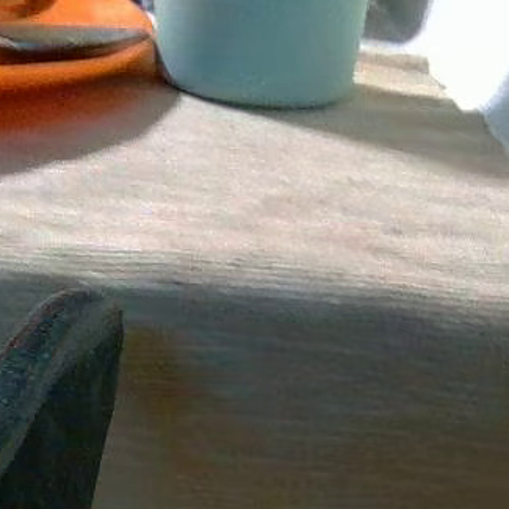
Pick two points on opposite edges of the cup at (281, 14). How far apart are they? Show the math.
True size ≈ 7.8 cm
Endpoints: (154, 14), (365, 14)
Apparent size = 365 - 154 = 211 px
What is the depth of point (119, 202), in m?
0.14
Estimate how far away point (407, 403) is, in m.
0.13
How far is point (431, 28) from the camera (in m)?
0.34
